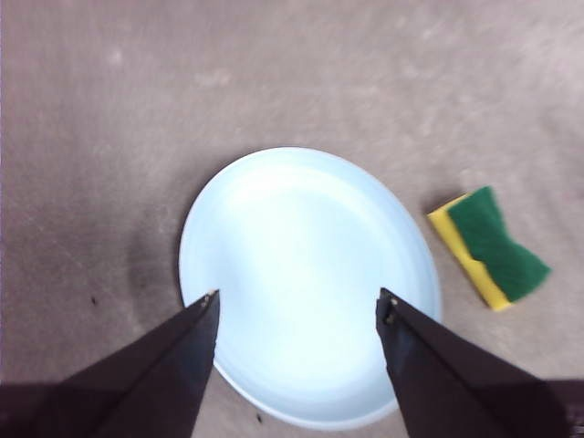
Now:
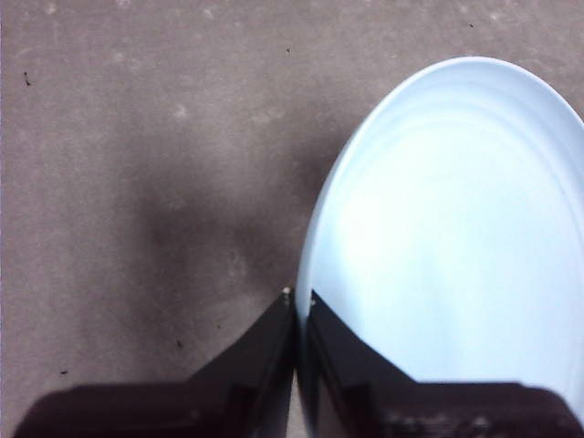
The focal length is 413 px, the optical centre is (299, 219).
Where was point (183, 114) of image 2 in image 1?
[118, 58]
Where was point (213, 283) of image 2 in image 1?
[140, 238]
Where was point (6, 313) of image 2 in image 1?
out of view
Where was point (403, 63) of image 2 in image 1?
[348, 55]
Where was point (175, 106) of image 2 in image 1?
[109, 48]
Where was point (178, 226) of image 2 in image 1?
[102, 173]
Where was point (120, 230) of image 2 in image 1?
[31, 168]
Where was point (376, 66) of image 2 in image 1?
[322, 52]
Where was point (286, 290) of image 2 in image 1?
on the gripper
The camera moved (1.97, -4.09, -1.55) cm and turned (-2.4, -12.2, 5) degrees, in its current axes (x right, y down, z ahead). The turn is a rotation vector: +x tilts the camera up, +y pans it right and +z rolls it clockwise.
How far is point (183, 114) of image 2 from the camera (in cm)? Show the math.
Match in image 1: (118, 58)
Lens distortion: small
With the camera's turn undone = (118, 58) rotated by (2.4, 12.2, -5) degrees = (200, 62)
Shift in y = 62 - 114 = -52 px
Pixels from centre = 62 - 219 = -157 px
Depth = (focal length * move down - pixels from centre * move ahead) / shift = (413 * (-4.09) - (-157) * (-1.55)) / (-52) = (-1689.17 - 243.35) / (-52) = -1932.52 / (-52) = 37.2 cm
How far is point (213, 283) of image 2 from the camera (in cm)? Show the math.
Match in image 1: (140, 238)
Lens distortion: small
With the camera's turn undone = (140, 238) rotated by (2.4, 12.2, -5) degrees = (236, 229)
Shift in y = 229 - 283 = -54 px
Pixels from centre = 229 - 219 = 10 px
Depth = (focal length * move down - pixels from centre * move ahead) / shift = (413 * (-4.09) - 10 * (-1.55)) / (-54) = (-1689.17 - (-15.5)) / (-54) = -1673.67 / (-54) = 31.0 cm
